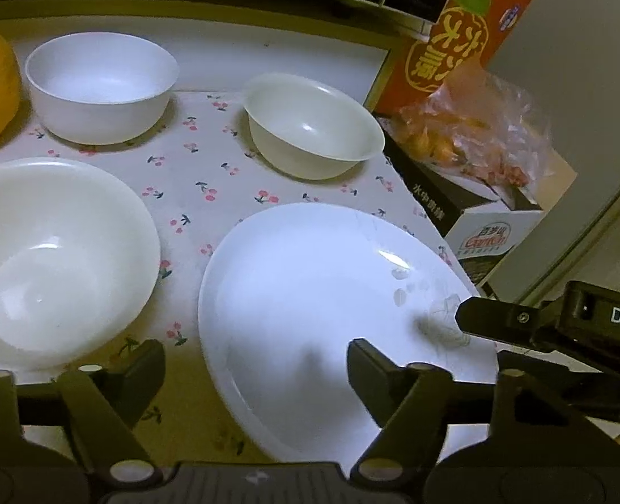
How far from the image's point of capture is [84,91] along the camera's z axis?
27.3 cm

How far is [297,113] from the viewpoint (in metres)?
0.34

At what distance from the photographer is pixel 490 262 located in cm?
71.9

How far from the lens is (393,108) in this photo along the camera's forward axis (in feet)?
2.10

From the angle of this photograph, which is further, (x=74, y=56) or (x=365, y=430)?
(x=74, y=56)

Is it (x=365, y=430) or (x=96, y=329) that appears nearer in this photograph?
(x=96, y=329)

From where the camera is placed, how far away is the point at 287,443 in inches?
7.08

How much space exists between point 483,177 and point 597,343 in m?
0.49

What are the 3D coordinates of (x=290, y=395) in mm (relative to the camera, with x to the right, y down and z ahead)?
(-8, 70, 197)

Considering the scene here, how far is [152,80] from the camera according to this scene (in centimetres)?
28.1

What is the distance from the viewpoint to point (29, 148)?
0.760ft

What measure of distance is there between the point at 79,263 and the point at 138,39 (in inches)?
7.55

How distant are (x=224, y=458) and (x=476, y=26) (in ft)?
2.15

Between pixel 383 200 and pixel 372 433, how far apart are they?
0.19 metres

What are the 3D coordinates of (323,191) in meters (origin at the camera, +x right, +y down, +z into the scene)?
(0.011, -0.046, 0.317)

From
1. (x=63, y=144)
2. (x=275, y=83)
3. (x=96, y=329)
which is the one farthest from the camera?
(x=275, y=83)

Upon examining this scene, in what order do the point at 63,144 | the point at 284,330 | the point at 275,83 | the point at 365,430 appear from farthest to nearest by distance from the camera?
the point at 275,83
the point at 63,144
the point at 284,330
the point at 365,430

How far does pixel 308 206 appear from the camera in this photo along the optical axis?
25.2 cm

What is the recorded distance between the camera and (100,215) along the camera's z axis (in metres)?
0.19

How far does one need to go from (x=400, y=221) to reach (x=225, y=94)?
0.627 ft

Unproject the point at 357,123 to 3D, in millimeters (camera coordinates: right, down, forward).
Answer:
(41, -105, 336)

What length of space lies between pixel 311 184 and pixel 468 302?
0.17 metres

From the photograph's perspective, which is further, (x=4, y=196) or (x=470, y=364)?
(x=470, y=364)
